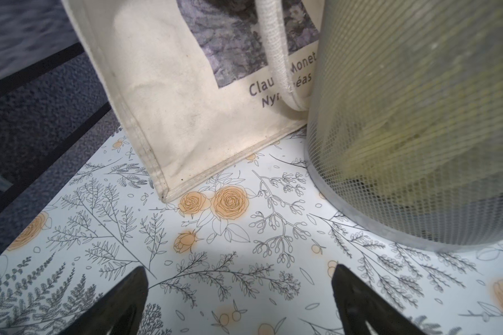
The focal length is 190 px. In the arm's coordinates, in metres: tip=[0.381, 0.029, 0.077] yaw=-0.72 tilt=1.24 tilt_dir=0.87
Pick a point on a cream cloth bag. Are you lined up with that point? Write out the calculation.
Cream cloth bag: pixel (177, 57)
Where the gripper would land if lowered straight down: (244, 302)
Gap right in the picture ~ -0.046 m
Gap up in the picture ~ 0.145 m
Picture right, in the arm's axes = (cos(yaw), sin(yaw)) = (cos(-0.72), sin(-0.72)) = (0.752, -0.659)
Picture up, in the arm's axes = (-sin(yaw), cos(yaw)) = (0.659, 0.752)
Move = gap right * picture right + gap up * picture up = -0.046 * (0.752, -0.659) + 0.145 * (0.659, 0.752) = (0.061, 0.139) m
Target = tip + move = (0.381, 0.029) + (0.061, 0.139) = (0.442, 0.168) m
Distance to move = sqrt(0.061**2 + 0.139**2) = 0.152 m
Lined up (within 0.02 m)? 0.152 >= 0.02, so no
